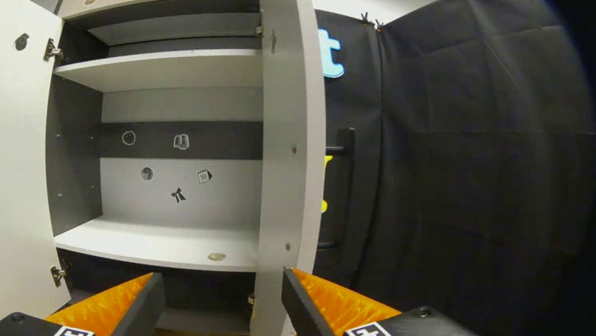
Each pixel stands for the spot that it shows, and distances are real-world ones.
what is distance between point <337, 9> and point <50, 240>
Looks like 66.9 inches.

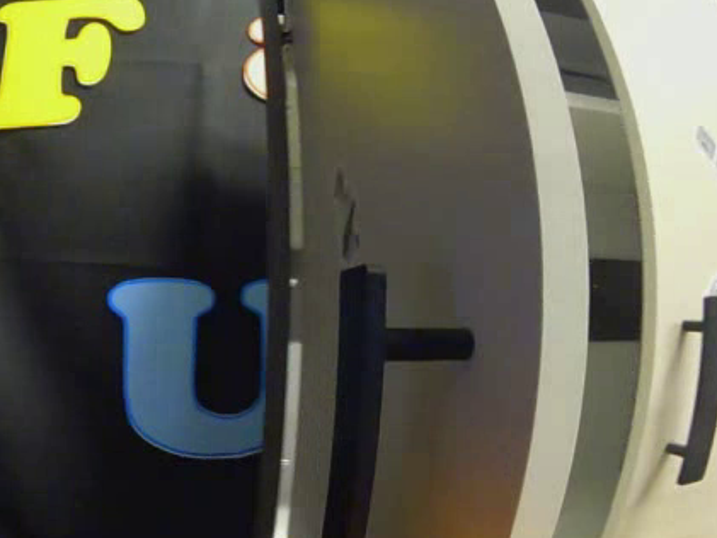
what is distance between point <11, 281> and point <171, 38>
Looks like 23.5 inches.

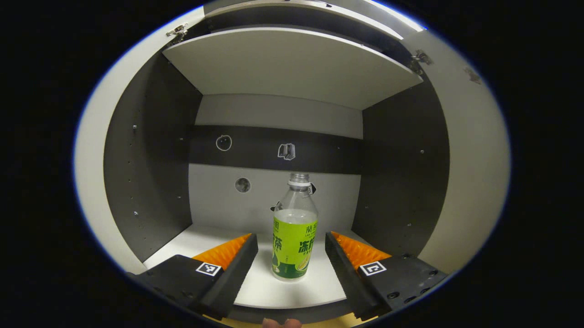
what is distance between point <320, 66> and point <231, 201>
Looks like 17.0 inches.

